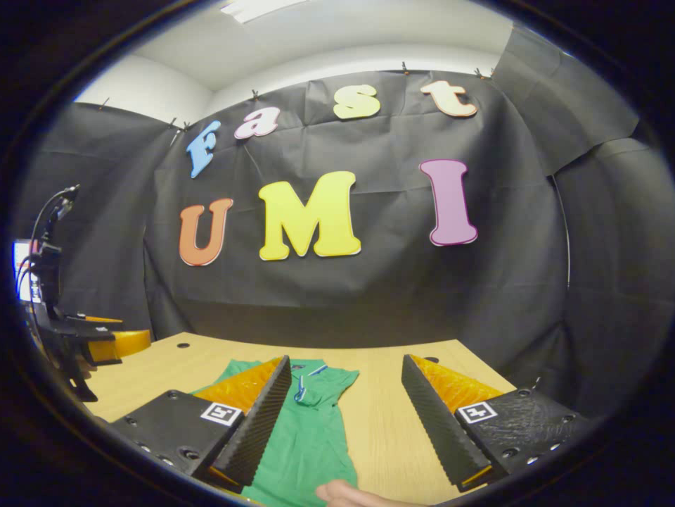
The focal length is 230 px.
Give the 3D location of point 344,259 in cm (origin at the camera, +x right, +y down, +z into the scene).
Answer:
(2.0, 2.0, 67.5)

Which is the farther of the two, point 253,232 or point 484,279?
point 253,232

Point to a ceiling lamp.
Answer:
[254, 9]

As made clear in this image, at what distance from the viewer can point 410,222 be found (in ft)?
2.086

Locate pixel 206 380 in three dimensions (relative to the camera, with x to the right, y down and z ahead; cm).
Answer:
(-35.5, 37.7, 42.9)

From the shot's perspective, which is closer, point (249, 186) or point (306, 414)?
point (306, 414)

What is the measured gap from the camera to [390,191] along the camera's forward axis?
667 mm

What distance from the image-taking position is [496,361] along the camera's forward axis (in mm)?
537

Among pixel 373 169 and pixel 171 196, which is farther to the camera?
pixel 171 196

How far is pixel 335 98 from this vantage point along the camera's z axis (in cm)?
77.8

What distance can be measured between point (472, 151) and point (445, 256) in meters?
0.438

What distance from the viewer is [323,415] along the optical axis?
12.94 inches

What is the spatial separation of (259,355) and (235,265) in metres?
0.364

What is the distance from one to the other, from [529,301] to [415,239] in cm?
45.8

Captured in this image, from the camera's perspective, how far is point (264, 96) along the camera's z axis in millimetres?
876

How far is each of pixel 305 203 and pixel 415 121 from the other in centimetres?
55.9

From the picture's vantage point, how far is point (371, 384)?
44.9 centimetres

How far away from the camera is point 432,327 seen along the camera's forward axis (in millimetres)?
643
